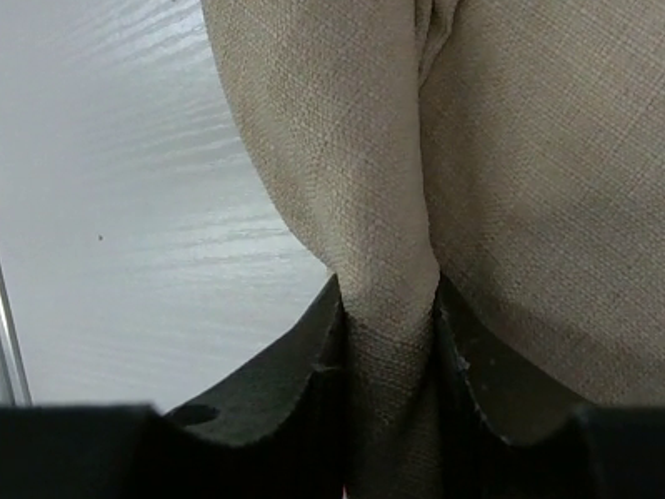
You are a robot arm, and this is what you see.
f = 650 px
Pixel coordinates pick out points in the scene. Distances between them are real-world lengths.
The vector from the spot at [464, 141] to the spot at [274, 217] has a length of 6.7 cm.
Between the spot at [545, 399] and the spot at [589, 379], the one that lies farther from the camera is the spot at [589, 379].
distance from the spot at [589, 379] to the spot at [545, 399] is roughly 5.3 cm
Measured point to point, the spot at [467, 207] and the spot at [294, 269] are 6.2 cm apart.
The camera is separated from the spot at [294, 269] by 18.3 cm.
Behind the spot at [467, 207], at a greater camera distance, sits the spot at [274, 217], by 4.6 cm.
